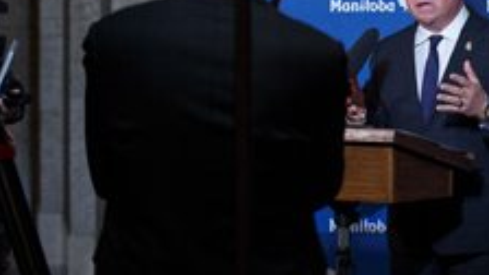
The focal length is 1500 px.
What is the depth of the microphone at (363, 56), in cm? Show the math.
Opposite edges: (378, 29), (347, 73)
Real size across the line of sight ≈ 18.3 cm
Size in pixels = √((378 - 347)² + (73 - 29)²) = 54 px
Depth = focal length × real size / size in pixels = 1500 × 18.3 / 54 = 508.3 cm
